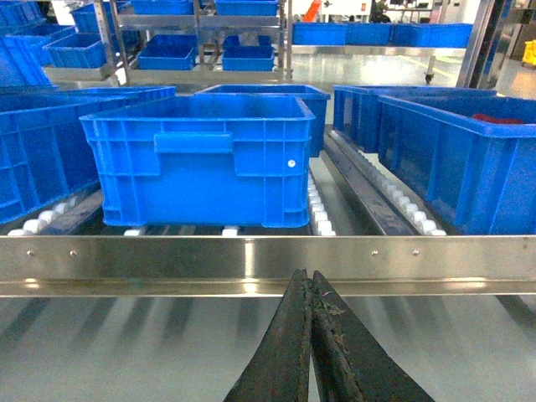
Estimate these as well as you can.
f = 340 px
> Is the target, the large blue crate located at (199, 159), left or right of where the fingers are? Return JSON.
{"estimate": "left"}
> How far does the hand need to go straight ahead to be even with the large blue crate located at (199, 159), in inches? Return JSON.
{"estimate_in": 13.8}
